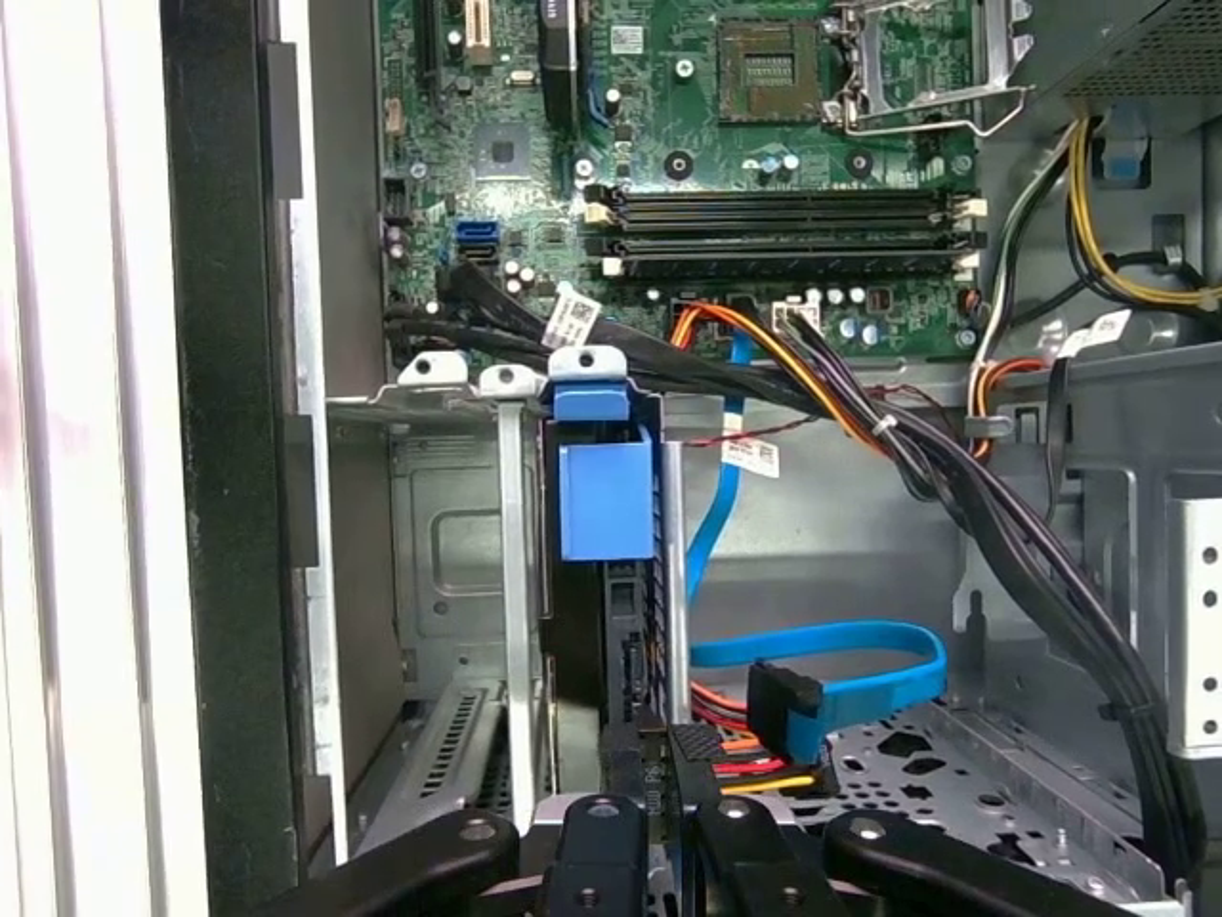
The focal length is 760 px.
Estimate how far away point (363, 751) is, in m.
0.24
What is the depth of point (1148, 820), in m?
0.20
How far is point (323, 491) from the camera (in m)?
0.16
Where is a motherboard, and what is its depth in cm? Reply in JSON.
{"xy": [646, 153], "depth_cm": 30.9}
